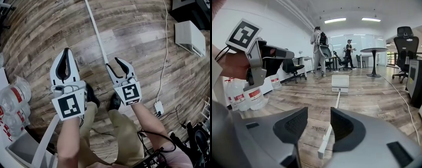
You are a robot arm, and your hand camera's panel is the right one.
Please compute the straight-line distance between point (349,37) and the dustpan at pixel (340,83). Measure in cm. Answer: 429.6
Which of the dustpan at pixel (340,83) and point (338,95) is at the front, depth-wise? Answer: point (338,95)
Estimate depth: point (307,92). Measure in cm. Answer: 91.1
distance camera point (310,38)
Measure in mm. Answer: 3322
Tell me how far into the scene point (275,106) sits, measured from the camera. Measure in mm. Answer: 636
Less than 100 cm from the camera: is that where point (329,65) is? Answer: No.
